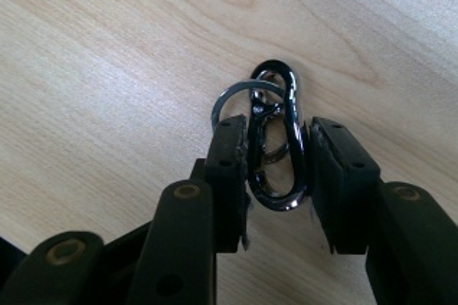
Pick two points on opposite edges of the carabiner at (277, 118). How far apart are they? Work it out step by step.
Physical size ≈ 4.7 cm
Edge pixels: (277, 61), (277, 210)
Apparent size = 210 − 61 = 149 px
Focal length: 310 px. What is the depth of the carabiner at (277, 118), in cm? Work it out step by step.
Distance = focal length × physical size ÷ apparent size = 310 × 4.7 ÷ 149 = 9.8 cm
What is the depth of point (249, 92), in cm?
9.5
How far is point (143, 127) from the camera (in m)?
0.116
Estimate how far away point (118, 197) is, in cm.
12.1
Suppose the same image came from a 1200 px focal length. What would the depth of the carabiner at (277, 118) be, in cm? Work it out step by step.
Distance = focal length × physical size ÷ apparent size = 1200 × 4.7 ÷ 149 = 37.9 cm
